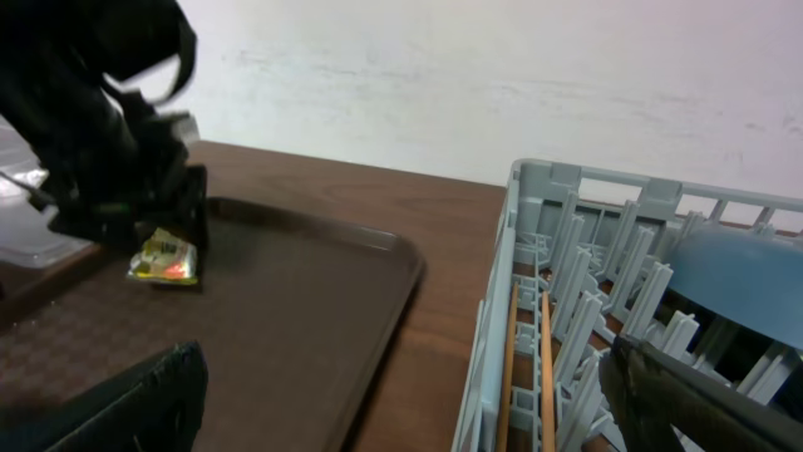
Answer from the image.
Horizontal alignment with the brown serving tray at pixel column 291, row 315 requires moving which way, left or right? Left.
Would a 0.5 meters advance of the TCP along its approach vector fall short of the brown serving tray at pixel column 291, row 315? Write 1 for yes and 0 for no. 0
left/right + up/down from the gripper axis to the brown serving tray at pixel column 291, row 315 Left: 0.091 meters and down: 0.143 meters.
